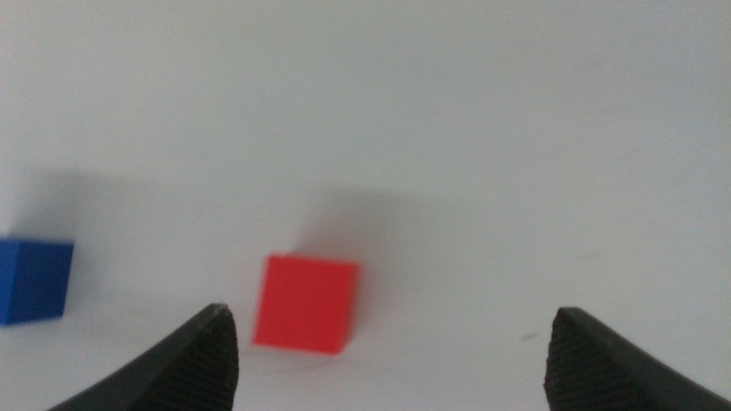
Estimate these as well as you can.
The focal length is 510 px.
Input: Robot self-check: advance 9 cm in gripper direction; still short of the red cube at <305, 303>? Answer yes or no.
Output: Yes
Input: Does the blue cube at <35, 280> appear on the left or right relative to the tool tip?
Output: left
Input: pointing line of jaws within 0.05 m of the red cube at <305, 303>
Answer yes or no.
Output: No
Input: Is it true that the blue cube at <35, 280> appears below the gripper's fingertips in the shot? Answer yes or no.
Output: No
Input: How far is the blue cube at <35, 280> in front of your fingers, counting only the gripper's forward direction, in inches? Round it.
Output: 7
